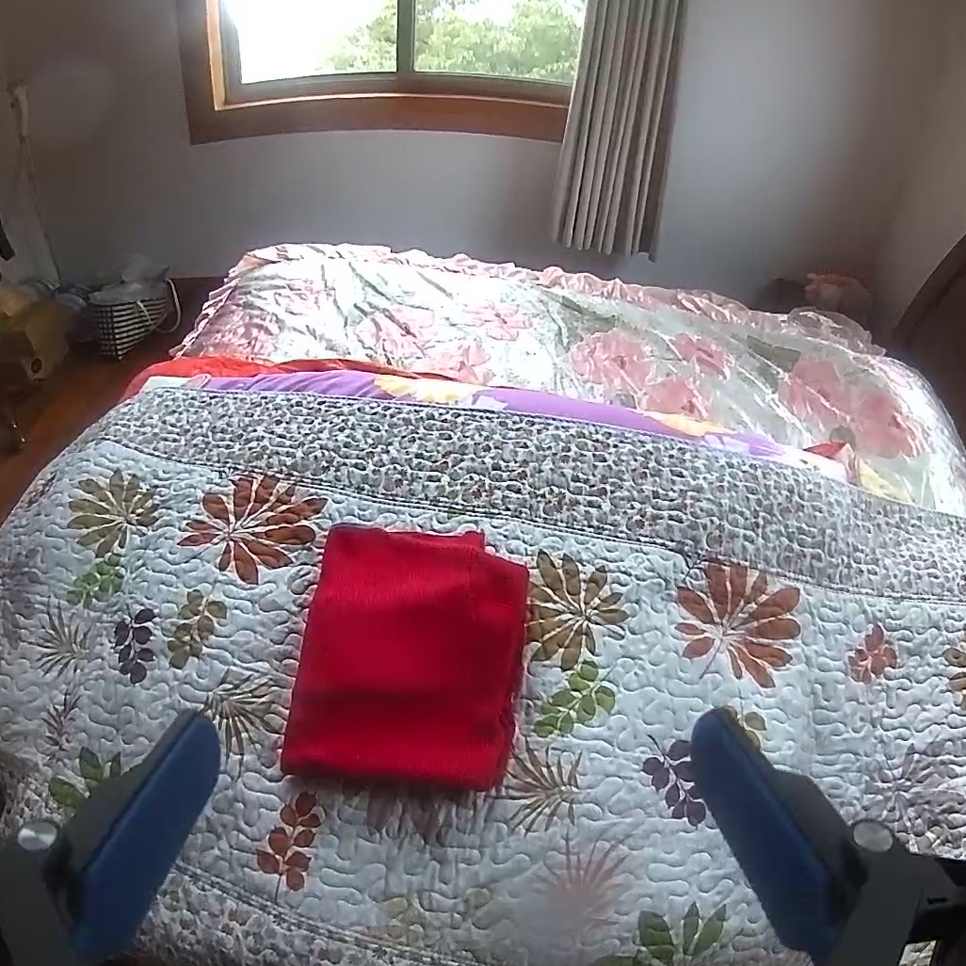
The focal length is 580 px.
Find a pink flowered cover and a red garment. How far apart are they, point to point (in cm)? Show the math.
Pink flowered cover: pixel (795, 379), depth ~ 116.1 cm
Red garment: pixel (408, 677), depth ~ 54.1 cm
Offset across the image ~ 100.7 cm
Depth offset = 116.1 - 54.1 = 62.0 cm
Distance = sqrt(offset across the image**2 + depth offset**2) = sqrt(100.7**2 + 62.0**2) = 118.3 cm
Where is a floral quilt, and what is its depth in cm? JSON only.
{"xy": [575, 910], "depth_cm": 42.0}
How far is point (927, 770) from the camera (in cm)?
45.2
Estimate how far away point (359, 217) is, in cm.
181.6
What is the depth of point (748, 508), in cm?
62.5
